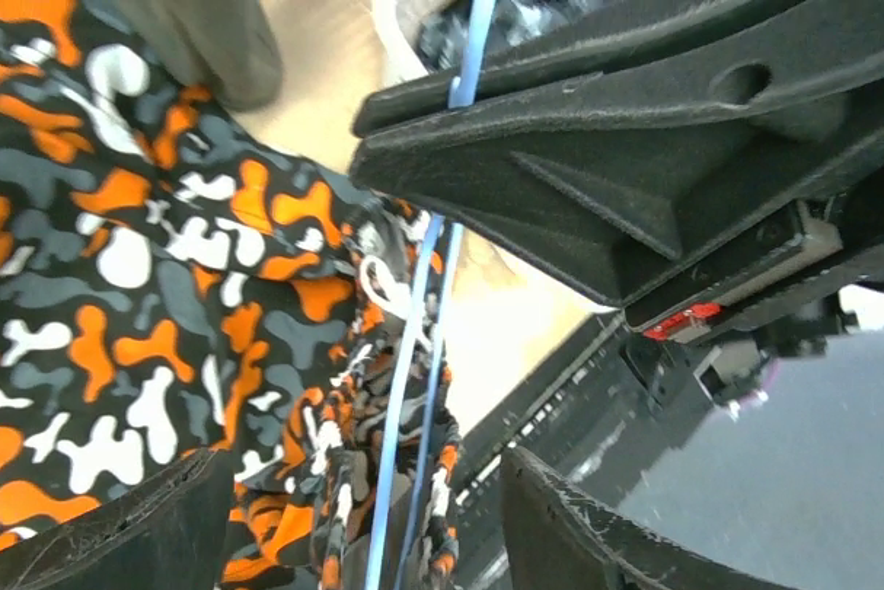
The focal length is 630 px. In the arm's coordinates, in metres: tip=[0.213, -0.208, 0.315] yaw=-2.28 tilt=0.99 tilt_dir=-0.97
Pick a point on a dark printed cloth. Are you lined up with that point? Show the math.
Dark printed cloth: at (89, 292)
Going straight down, the gripper lands at: (220, 436)
Offset right in the image ~ -0.086 m
Offset up in the image ~ 0.091 m
Image right, in the arm's axes = (cos(yaw), sin(yaw)) = (cos(-2.28), sin(-2.28)) = (-0.651, -0.759)
Image up, in the arm's axes = (-sin(yaw), cos(yaw)) = (0.759, -0.651)
Move = offset right * image right + offset up * image up = -0.086 * (-0.651, -0.759) + 0.091 * (0.759, -0.651) = (0.125, 0.006) m
New position = tip + move = (0.213, -0.208) + (0.125, 0.006) = (0.338, -0.202) m
Length of the move = sqrt(0.125**2 + 0.006**2) = 0.125 m
Lined up (within 0.02 m)? 0.125 >= 0.02, so no
